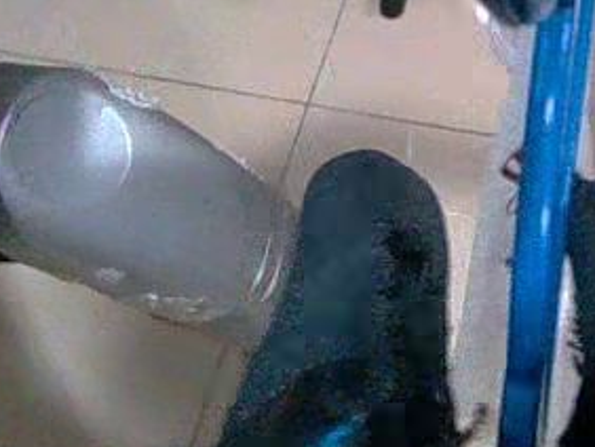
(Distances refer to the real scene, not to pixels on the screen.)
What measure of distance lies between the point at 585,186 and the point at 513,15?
0.026 metres

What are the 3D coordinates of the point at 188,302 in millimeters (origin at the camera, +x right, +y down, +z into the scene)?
(-52, 39, 450)

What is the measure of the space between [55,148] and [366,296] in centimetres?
31.7

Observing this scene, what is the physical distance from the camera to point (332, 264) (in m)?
0.076

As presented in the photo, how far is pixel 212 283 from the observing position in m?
0.448

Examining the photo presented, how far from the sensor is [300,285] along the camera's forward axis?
7.6 centimetres

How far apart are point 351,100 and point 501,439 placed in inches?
40.96

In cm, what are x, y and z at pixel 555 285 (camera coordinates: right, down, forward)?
(2.5, 0.6, 8.1)

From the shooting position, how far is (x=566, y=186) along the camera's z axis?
0.273 feet

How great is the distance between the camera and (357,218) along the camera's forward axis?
0.082 m

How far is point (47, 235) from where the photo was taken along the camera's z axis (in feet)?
1.232

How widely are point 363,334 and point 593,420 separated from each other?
20 mm

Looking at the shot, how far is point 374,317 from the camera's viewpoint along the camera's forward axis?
0.071 m

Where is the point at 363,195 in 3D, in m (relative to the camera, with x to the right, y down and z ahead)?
(0.007, -0.003, 0.086)

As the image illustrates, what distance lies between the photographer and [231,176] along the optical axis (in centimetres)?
44.5

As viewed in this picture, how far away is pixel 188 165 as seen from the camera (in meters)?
0.417
